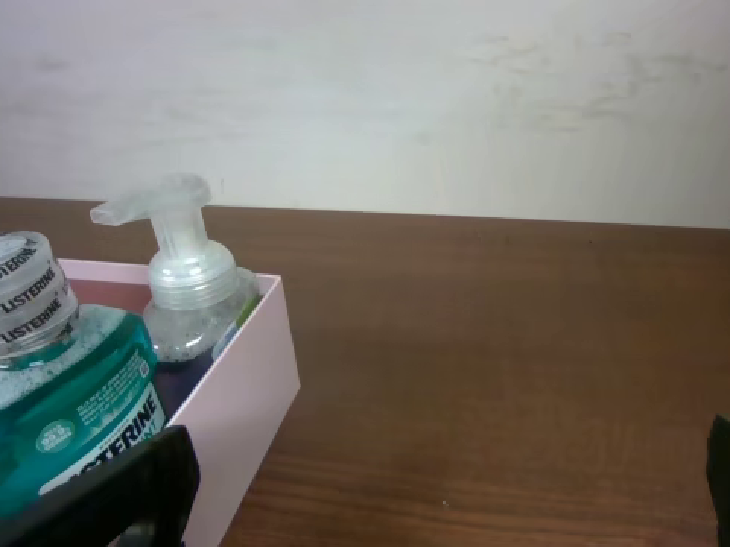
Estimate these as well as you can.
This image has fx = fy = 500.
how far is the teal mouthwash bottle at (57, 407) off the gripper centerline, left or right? left: 5.1 inches
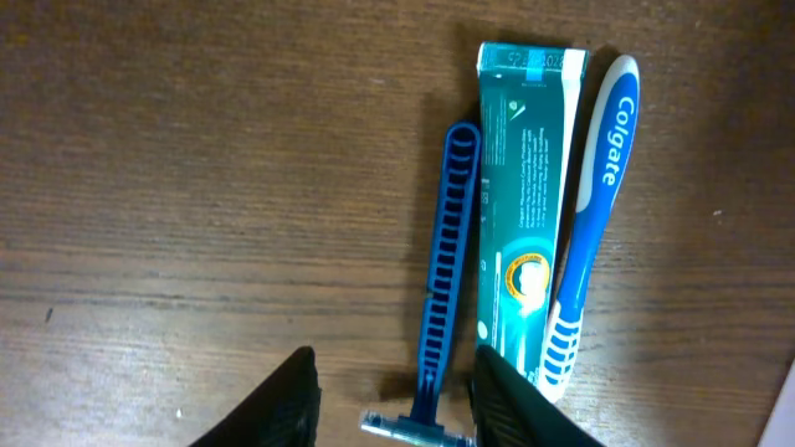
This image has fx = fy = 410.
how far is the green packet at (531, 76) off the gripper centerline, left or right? right: 1.6 inches
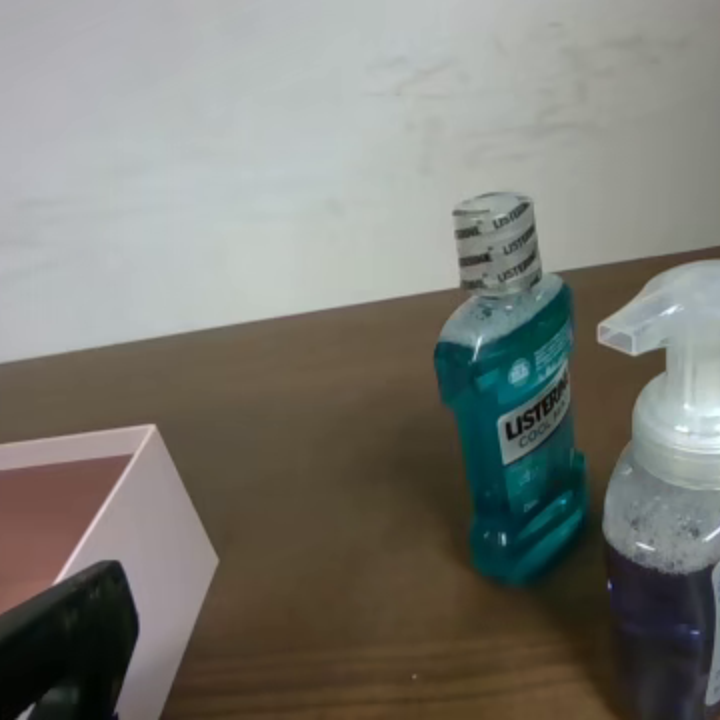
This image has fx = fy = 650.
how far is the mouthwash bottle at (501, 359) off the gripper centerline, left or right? right: 0.8 inches
